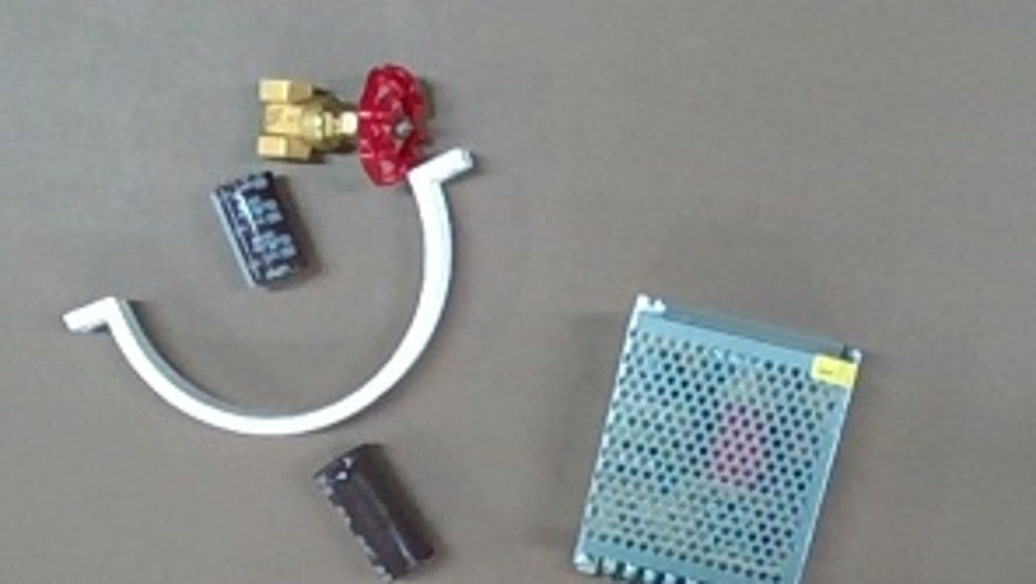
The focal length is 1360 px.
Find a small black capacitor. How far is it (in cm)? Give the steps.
Location: (260, 229)
Edges: (239, 181), (283, 280)
Apparent size = √((283 - 239)² + (280 - 181)²) = 108 px
Actual size ≈ 4.7 cm
Depth = focal length · actual size / apparent size = 1360 · 4.7 / 108 = 59.2 cm
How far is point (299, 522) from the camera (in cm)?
64.7
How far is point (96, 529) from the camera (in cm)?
65.5
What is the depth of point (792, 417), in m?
0.58
